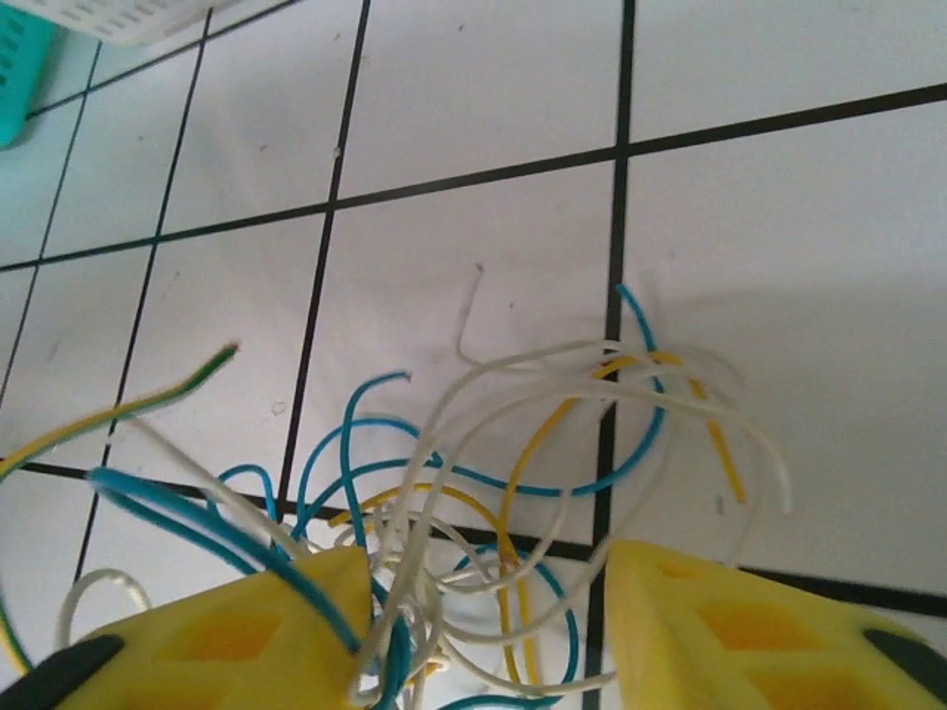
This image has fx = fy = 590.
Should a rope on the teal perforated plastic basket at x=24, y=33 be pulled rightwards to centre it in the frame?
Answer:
yes
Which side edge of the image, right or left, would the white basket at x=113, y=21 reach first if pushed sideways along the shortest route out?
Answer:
left
